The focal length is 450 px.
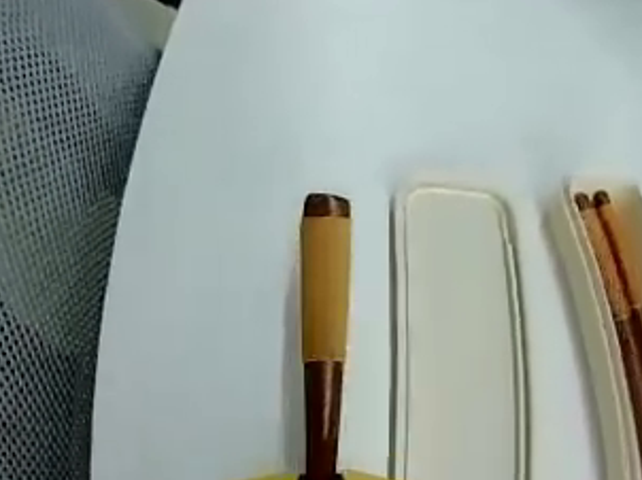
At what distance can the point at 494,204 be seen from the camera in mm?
198

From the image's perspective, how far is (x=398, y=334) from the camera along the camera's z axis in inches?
6.59

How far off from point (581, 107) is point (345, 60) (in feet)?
0.487

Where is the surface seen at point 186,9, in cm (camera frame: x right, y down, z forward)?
(-8.3, -14.7, 24.8)

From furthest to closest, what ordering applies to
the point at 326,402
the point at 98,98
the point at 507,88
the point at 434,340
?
the point at 507,88, the point at 98,98, the point at 434,340, the point at 326,402

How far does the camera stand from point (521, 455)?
14.9cm

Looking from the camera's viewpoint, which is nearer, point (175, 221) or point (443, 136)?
point (175, 221)

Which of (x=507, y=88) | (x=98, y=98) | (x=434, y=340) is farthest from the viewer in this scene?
(x=507, y=88)

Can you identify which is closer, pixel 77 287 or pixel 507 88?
pixel 77 287

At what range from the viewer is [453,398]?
0.519 feet

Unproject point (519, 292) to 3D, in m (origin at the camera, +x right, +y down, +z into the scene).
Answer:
(0.086, 0.021, 0.179)

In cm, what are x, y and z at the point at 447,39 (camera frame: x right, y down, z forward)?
(7.8, -12.5, 25.0)

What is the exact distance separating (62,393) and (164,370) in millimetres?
54

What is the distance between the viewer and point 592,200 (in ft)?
0.649

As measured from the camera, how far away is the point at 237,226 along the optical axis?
0.184m

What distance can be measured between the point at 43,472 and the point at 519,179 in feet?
0.836

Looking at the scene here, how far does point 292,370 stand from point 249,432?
2.8cm

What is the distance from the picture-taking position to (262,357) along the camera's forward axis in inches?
6.32

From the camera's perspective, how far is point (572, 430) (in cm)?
15.4

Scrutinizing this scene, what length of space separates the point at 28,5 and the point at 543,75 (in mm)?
281

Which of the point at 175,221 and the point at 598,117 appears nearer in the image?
the point at 175,221

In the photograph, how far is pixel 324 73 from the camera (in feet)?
0.743

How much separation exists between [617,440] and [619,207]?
0.373 feet
